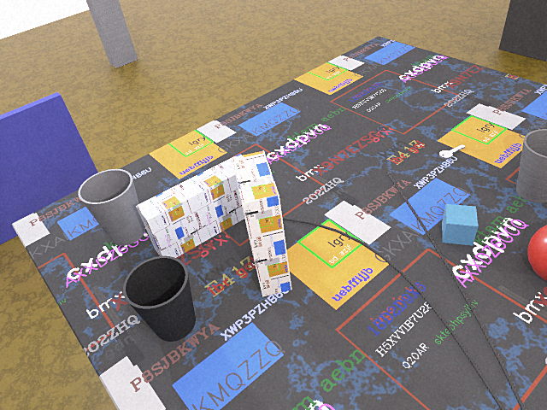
farthest of the cube near (459, 225) and pixel (461, 184): pixel (461, 184)
the box near (193, 210) distance to camera (millimetres): 602
camera range to the cup near (157, 289) (millimetres): 539
distance the box near (193, 210) to the cup near (157, 289) (millimetres): 120
point-to-point distance pixel (107, 110)–the cube near (459, 225) (millimetres): 2581
